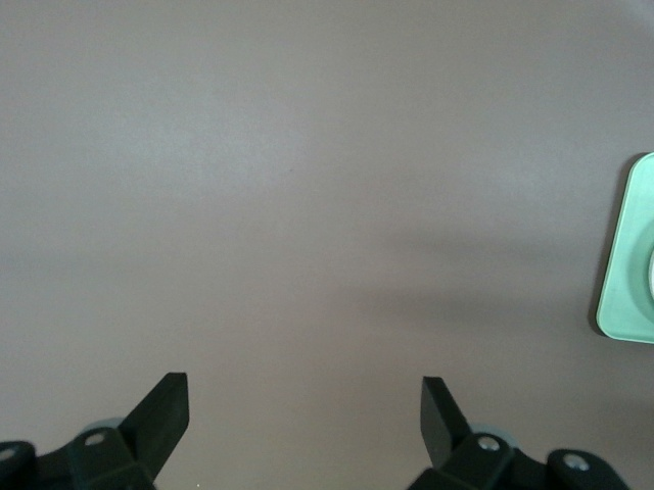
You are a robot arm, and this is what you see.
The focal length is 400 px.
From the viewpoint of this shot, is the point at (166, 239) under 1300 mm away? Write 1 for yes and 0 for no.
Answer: 1
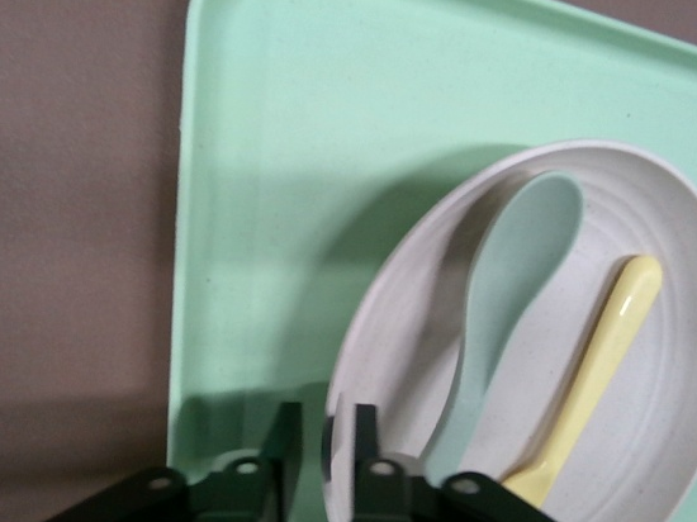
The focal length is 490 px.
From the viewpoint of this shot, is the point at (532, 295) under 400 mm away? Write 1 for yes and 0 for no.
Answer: 1
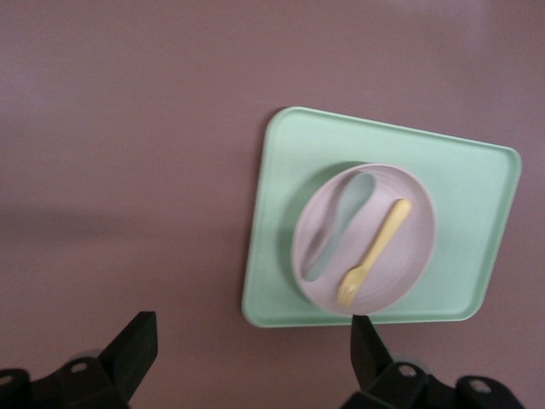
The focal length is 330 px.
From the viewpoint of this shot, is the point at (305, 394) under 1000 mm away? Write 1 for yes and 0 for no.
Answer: 1
